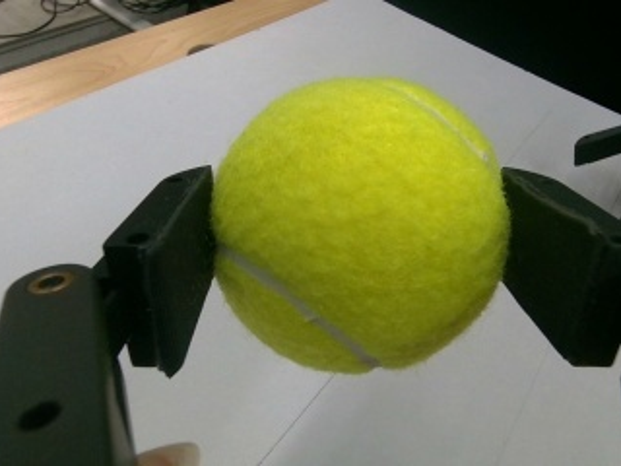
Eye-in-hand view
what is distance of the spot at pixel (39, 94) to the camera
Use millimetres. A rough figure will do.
Approx. 381 millimetres
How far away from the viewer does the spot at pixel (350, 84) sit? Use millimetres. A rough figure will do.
Approx. 90 millimetres
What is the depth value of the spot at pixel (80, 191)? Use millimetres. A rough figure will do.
Approx. 287 millimetres
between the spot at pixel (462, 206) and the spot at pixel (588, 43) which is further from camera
The spot at pixel (588, 43)
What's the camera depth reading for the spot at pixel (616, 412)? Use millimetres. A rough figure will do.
Approx. 234 millimetres
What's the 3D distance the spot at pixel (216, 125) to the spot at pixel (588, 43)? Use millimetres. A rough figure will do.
Approx. 669 millimetres
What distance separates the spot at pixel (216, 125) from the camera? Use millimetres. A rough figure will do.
Approx. 350 millimetres
